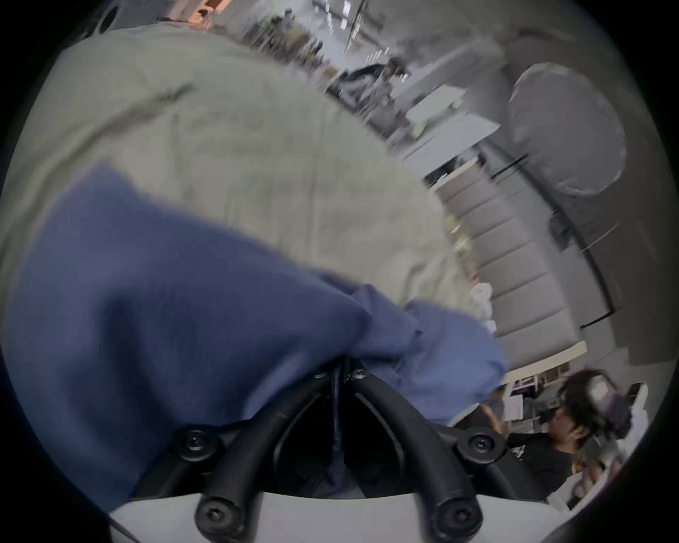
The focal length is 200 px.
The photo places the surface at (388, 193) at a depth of 0.408 metres.
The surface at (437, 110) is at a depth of 2.627 metres.
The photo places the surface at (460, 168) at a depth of 1.002 metres.
